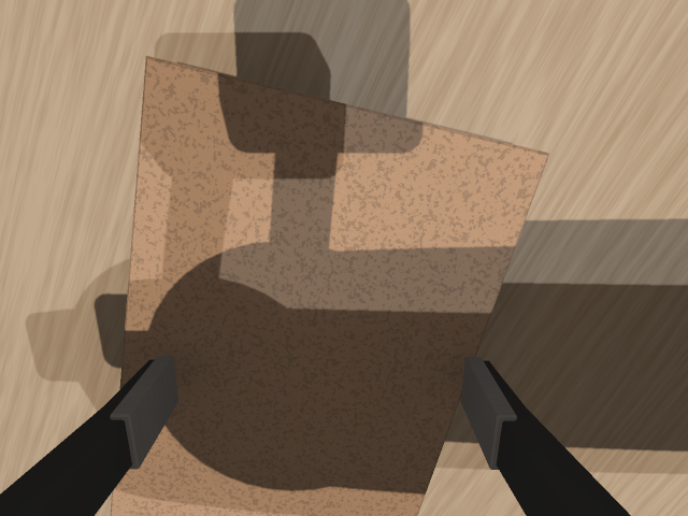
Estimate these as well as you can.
(1) How far does the arm still need to advance before the fingertips are even with the surface at x=52, y=357? In centimetres, please. Just the number.
Solution: 3.4
(2) Say the move that gets the fingers lined up with the box at pixel x=307, y=294. In centimetres, please. Just the number. Count right and up as positive.
Solution: -0.3, +2.7
(3) For a straight-on approach to the surface at x=63, y=324, what lateral and vertical repositioning does the gripper need first? In centimetres, please. Just the number. Use signs: + is right and up.
Solution: -9.9, +0.2
(4) How far must the end effector travel sideways and vertically to aim directly at the surface at x=635, y=42? In centimetres, please. Just the number. Positive means right and up.
Solution: +9.7, +9.9
